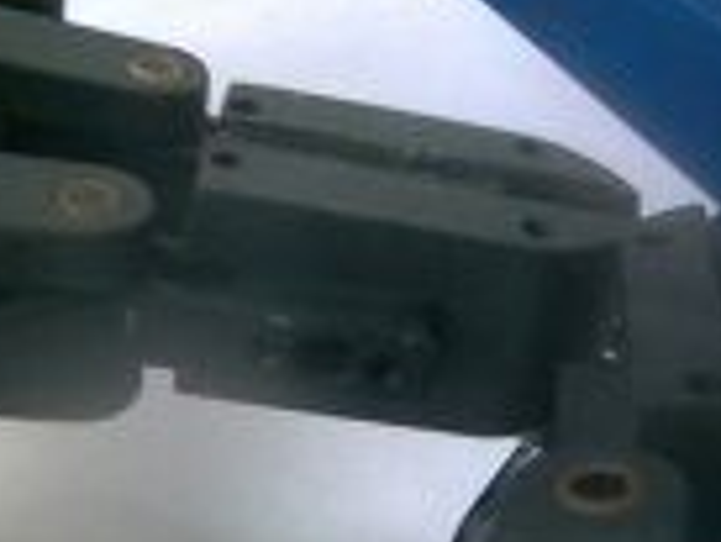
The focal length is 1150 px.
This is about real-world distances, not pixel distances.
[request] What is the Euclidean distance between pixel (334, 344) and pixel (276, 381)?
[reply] ~0.7 centimetres
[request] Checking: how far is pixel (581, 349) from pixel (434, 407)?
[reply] ~1.5 centimetres
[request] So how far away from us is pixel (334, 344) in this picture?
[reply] ~10.4 centimetres
